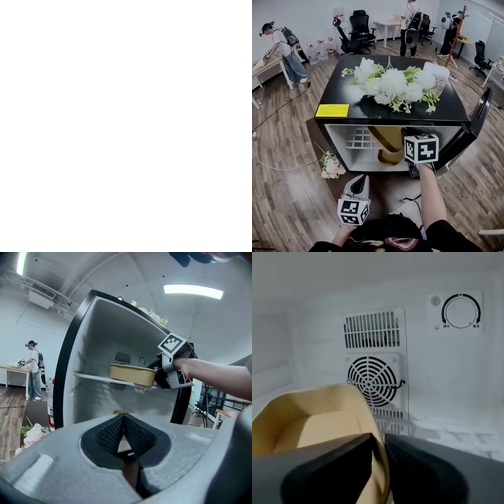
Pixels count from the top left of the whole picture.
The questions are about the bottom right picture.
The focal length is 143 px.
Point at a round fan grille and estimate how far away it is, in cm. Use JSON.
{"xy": [375, 378], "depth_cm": 21.0}
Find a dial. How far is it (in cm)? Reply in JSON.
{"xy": [461, 311], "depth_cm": 15.1}
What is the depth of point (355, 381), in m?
0.225
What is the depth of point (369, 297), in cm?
18.9
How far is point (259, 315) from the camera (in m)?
0.190
